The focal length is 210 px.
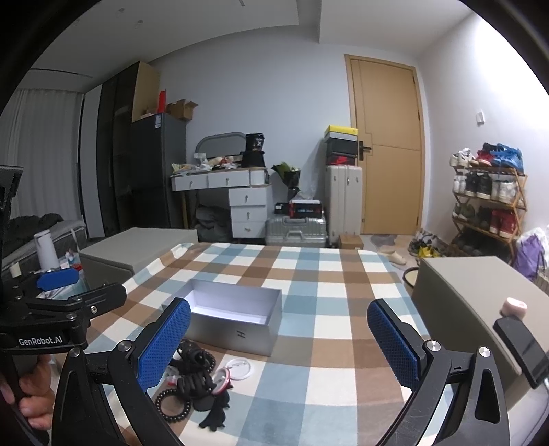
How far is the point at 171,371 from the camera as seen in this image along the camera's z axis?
0.719 feet

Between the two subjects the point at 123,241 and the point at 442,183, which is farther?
the point at 442,183

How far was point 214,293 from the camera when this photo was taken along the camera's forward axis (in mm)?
377

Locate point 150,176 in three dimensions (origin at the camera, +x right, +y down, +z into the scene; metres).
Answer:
(-1.339, -0.635, 1.820)

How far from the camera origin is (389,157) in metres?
1.987

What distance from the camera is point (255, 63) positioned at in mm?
1797

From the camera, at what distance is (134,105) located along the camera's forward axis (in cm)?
162.7

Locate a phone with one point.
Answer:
(523, 350)

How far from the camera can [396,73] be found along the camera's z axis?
1624 mm

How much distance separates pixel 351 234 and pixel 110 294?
5.881 ft

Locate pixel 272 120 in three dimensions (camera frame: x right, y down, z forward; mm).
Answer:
(-87, -1248, 2003)

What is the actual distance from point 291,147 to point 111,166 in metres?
2.227

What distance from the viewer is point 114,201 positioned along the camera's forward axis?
6.648 feet

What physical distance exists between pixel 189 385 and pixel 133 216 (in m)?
2.488

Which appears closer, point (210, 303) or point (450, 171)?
point (210, 303)

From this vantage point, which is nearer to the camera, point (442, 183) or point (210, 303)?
point (210, 303)

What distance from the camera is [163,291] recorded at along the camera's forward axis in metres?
0.441

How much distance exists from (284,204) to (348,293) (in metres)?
1.372
